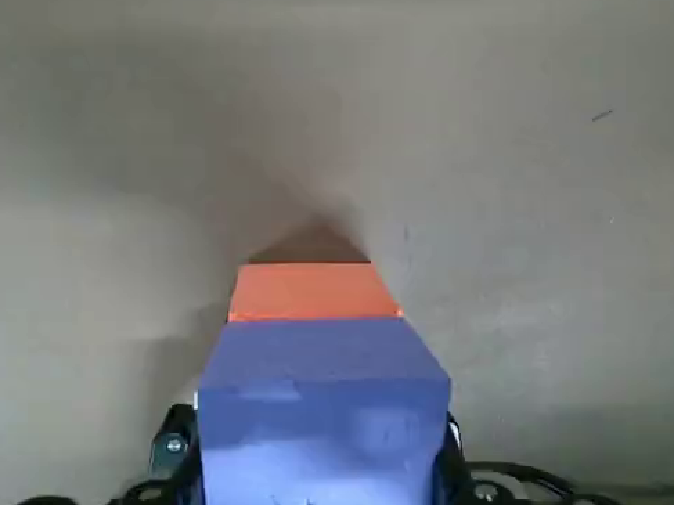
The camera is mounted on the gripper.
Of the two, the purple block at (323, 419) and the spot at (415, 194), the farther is the spot at (415, 194).
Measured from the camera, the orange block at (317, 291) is 0.205 m away.
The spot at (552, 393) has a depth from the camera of 0.267 m.
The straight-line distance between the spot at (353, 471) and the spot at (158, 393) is 0.155 m.
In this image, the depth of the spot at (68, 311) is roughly 0.240 m.
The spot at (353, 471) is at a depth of 0.123 m.
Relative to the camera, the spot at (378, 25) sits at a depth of 0.222 m.
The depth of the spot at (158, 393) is 0.252 m.
